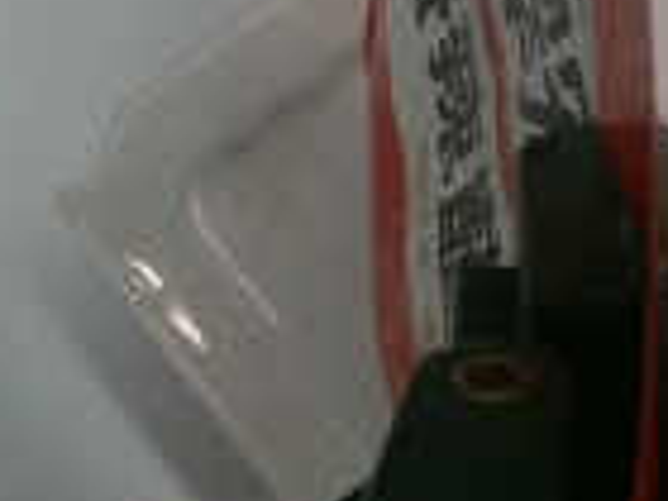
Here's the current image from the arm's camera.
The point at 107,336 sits 29.9 centimetres from the camera.
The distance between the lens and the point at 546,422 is 6.9 centimetres.
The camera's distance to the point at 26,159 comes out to 30.2 centimetres.
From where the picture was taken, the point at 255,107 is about 29.0 centimetres away.
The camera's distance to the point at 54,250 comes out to 30.1 centimetres.
